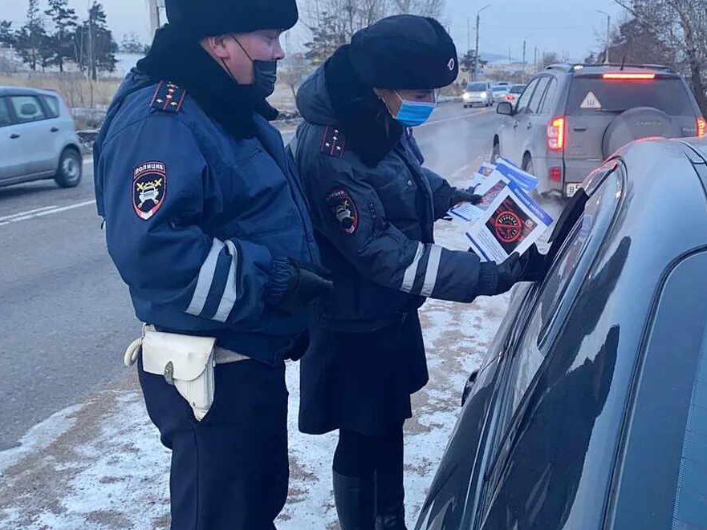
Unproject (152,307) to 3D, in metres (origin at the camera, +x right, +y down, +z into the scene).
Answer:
(-0.48, 0.10, 2.06)

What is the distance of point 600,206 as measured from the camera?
2.13 metres

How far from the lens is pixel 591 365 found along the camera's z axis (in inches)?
53.9

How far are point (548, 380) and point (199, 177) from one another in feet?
2.93

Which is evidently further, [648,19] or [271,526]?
[648,19]

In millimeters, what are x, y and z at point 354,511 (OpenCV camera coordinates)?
(2, 789, 2796)

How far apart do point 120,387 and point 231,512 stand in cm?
282

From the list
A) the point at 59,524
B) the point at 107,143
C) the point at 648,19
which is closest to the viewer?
the point at 107,143

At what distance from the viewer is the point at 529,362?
67.3 inches

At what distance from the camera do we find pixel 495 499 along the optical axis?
139 cm

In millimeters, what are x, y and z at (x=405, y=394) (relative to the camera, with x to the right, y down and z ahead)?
(165, 412, 2767)

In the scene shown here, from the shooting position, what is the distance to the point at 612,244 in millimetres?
1645

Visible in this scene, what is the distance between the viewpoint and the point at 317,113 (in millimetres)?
2480

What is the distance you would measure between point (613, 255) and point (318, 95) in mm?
1167

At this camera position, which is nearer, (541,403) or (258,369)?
(541,403)

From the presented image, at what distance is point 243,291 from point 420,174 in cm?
90

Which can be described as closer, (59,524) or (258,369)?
(258,369)

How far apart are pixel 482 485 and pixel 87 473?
2.52m

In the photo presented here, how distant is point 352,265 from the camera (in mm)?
2563

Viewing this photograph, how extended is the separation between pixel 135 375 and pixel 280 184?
3.17 meters

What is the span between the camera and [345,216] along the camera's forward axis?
2.43 m

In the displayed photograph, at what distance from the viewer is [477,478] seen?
161cm

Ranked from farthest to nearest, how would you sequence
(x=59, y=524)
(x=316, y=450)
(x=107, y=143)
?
1. (x=316, y=450)
2. (x=59, y=524)
3. (x=107, y=143)
